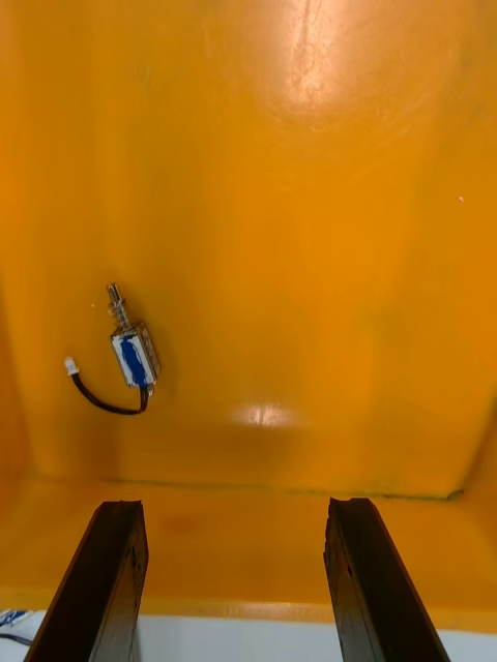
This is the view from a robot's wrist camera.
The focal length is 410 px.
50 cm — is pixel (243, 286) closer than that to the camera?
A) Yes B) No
A
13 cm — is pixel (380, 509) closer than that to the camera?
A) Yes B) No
B
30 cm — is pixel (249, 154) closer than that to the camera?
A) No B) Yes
B
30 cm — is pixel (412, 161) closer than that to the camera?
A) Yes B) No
A
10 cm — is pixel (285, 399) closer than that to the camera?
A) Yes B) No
B
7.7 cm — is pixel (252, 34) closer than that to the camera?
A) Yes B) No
B
